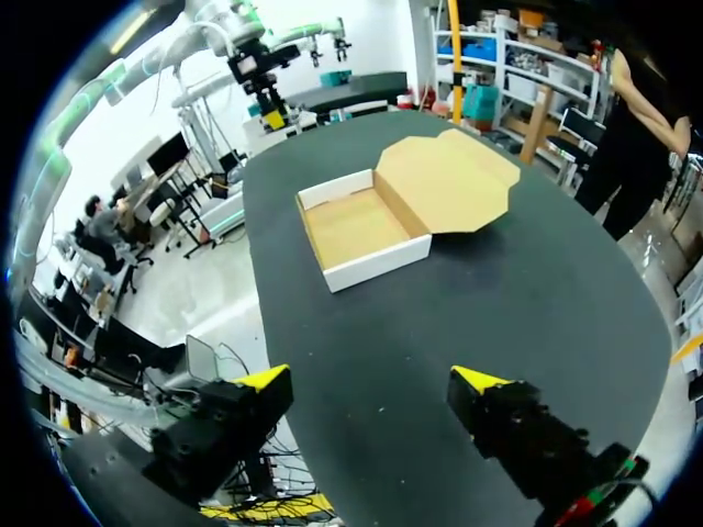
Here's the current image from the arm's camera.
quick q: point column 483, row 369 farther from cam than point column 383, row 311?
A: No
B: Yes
A
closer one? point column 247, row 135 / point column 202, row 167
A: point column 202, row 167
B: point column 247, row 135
A
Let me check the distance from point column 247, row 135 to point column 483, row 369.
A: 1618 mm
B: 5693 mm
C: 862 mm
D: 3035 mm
D
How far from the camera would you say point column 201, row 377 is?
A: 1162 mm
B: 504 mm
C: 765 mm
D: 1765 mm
C
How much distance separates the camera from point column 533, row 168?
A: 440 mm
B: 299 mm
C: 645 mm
A
